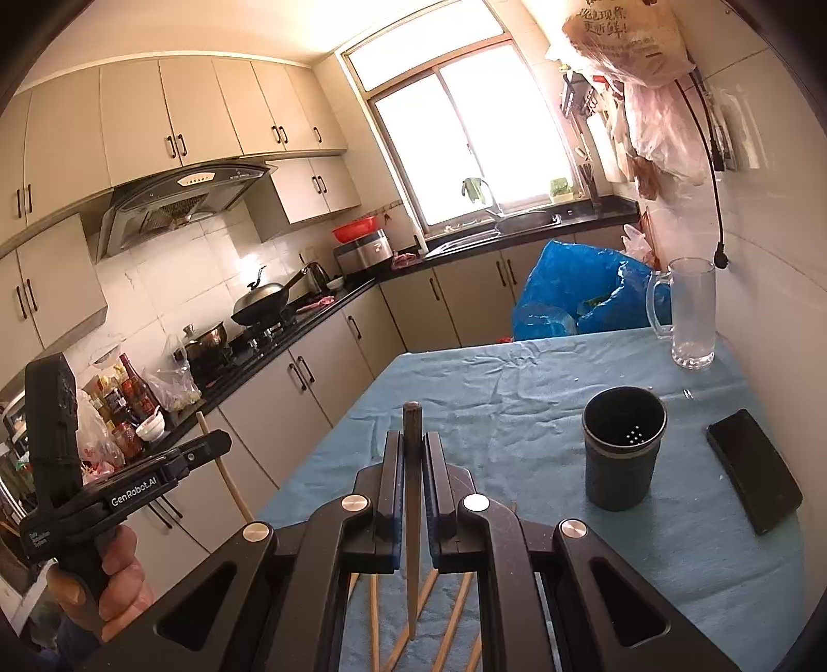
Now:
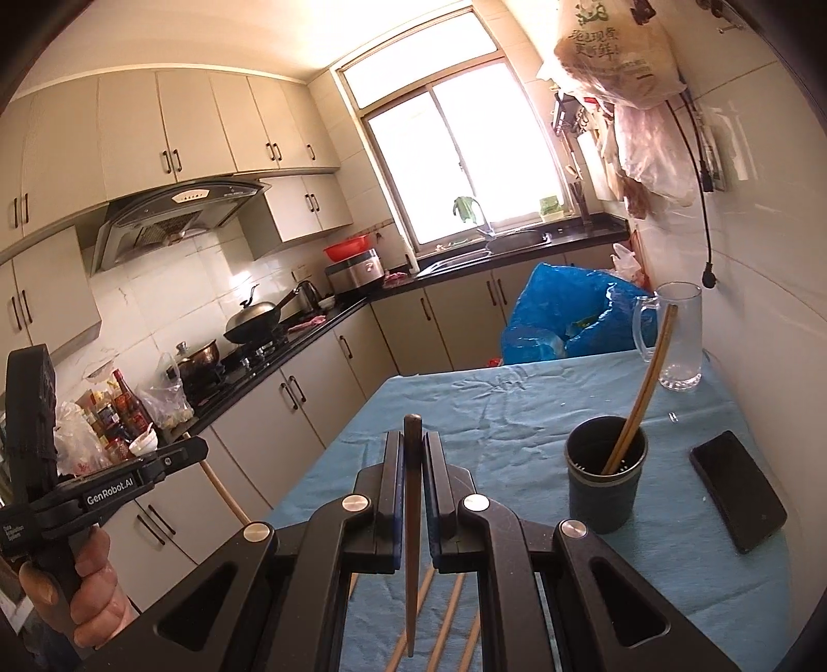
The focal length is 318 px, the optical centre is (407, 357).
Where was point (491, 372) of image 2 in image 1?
[502, 348]
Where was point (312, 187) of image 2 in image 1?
[319, 169]
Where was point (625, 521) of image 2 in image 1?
[642, 498]
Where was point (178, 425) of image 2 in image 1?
[185, 407]
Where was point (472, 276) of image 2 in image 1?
[481, 256]
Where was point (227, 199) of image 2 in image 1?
[233, 182]
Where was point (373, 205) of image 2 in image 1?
[381, 187]
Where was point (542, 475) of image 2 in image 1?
[557, 450]
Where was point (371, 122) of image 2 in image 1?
[378, 104]
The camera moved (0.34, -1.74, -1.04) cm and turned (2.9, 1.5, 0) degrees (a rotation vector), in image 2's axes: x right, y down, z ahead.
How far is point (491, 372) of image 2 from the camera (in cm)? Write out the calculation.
Same point in image 1: (502, 348)
Lens distortion: small
Without the rotation = (502, 348) rotated by (-2.9, -1.5, 0) degrees = (493, 364)
Parallax in y = 364 - 372 = -8 px, too small to triangulate
Estimated depth ~ 63.1 cm
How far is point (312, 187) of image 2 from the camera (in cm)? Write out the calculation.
Same point in image 1: (319, 169)
Lens distortion: too large to triangulate
Estimated depth ~ 183.4 cm
